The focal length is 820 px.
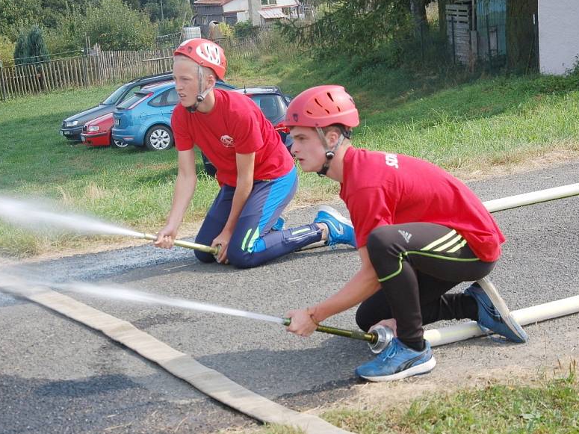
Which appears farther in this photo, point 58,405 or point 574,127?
point 574,127

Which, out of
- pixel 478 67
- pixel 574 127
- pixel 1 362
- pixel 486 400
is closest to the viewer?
pixel 486 400

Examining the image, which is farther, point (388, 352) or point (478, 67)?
point (478, 67)

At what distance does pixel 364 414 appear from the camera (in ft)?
12.9

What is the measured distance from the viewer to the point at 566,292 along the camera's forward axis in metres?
5.75

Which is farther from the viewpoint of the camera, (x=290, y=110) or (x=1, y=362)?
(x=1, y=362)

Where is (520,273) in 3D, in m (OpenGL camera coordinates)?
(1.75, -0.43, -6.24)

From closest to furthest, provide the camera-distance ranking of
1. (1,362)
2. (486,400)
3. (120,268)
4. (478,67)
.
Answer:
(486,400) < (1,362) < (120,268) < (478,67)

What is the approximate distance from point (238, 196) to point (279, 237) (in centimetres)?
56

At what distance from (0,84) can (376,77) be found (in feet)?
69.0

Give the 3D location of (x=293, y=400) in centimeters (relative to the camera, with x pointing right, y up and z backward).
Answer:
(2, -96, -431)

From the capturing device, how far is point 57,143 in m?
24.7

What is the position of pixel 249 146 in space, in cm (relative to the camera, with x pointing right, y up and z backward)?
(-31, 56, -648)

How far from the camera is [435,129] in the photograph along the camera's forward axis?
14.7 m

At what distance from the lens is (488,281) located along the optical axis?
4752 mm

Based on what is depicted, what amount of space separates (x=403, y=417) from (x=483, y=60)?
2281 centimetres

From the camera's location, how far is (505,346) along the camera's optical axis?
478 cm

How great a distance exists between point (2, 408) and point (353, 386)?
186 centimetres

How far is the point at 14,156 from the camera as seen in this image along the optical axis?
22587 mm

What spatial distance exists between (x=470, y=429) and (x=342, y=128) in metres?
1.62

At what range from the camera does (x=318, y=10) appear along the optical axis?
50.5m

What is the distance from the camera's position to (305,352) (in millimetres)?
4986

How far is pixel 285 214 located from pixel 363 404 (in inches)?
184
